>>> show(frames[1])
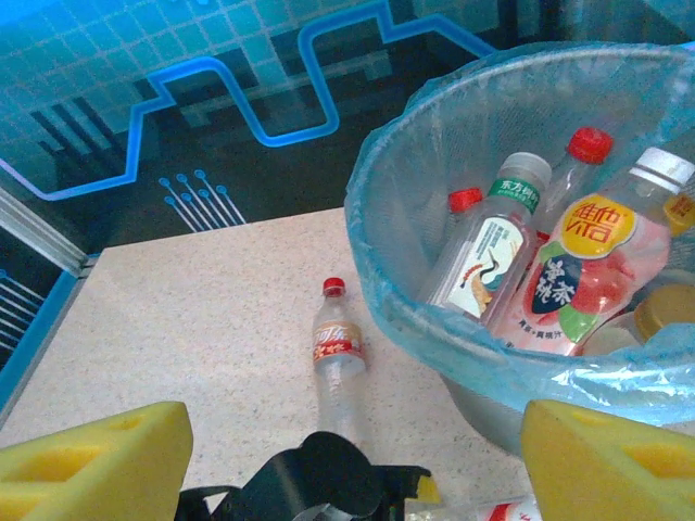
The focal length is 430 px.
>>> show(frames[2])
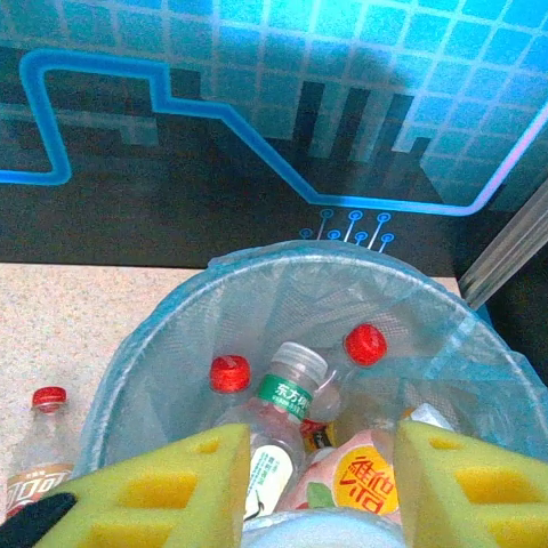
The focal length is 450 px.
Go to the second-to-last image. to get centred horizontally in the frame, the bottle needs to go left.
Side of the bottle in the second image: left.
